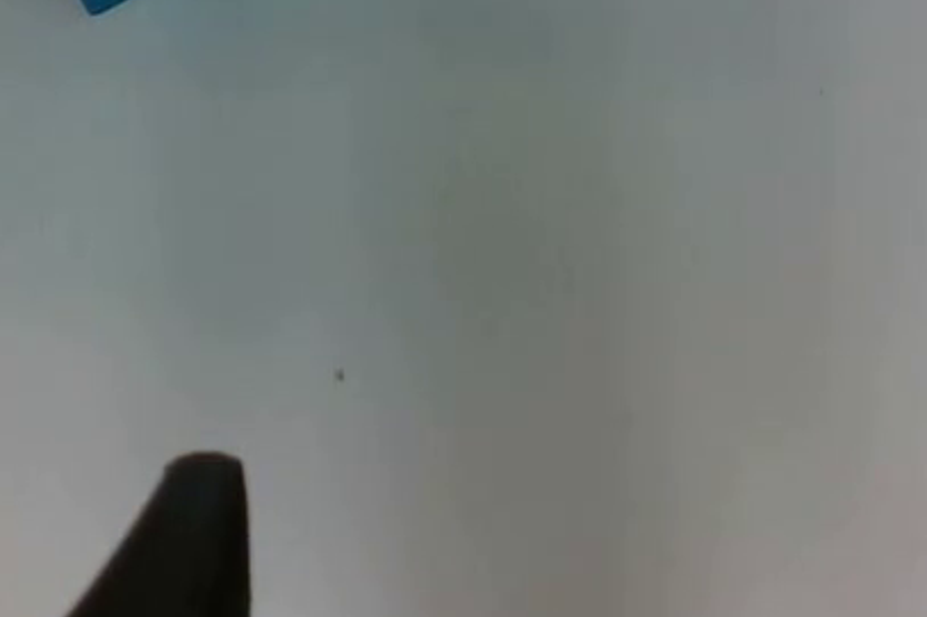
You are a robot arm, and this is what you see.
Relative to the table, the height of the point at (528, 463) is 0 mm.
